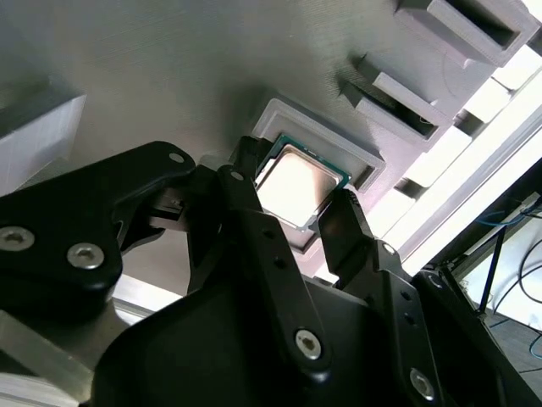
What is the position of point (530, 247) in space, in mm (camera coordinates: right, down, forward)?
(879, 154, 1119)

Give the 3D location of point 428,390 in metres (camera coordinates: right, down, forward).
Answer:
(0.032, 0.038, 0.067)

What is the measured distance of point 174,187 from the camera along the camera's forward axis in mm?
104

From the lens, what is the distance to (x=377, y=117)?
121 mm

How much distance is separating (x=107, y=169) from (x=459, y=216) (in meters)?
0.174

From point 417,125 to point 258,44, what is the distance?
69mm

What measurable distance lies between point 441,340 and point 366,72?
95 millimetres

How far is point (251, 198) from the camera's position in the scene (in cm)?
10.5

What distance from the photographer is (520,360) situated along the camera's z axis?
5.632 ft

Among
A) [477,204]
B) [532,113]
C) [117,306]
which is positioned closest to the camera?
[532,113]

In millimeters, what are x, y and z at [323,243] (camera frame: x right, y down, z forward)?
(24, 19, 149)

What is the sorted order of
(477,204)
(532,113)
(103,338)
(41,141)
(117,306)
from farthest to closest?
(117,306) > (477,204) > (532,113) > (41,141) > (103,338)

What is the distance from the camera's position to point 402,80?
0.137m

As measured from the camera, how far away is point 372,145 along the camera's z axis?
151mm

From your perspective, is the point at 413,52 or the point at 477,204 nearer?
the point at 413,52

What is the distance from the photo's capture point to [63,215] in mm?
72

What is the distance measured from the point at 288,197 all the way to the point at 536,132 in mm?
122

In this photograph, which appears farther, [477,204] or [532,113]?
[477,204]

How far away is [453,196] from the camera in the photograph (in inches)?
6.91

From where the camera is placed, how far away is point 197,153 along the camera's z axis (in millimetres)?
154

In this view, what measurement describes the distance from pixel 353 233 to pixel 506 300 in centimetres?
147.7

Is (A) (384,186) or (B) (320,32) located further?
(A) (384,186)

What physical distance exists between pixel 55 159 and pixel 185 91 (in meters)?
0.073
